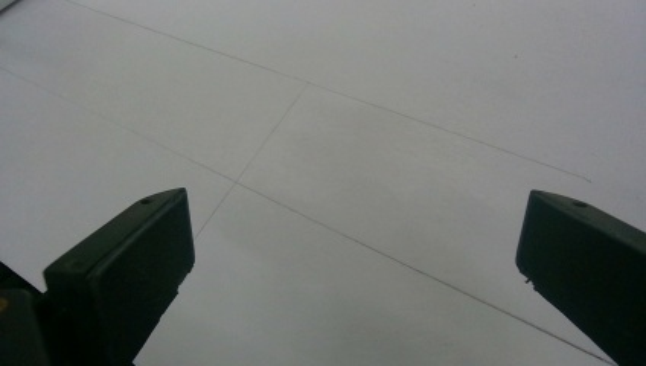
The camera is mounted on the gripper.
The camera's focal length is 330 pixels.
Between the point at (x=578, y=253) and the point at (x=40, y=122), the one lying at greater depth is the point at (x=40, y=122).
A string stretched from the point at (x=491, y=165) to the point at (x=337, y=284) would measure 5 in.
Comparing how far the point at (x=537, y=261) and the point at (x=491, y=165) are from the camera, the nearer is the point at (x=537, y=261).
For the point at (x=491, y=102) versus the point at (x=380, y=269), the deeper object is the point at (x=491, y=102).
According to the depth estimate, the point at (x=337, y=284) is 7 in from the camera.
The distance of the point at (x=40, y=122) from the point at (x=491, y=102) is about 13 in.
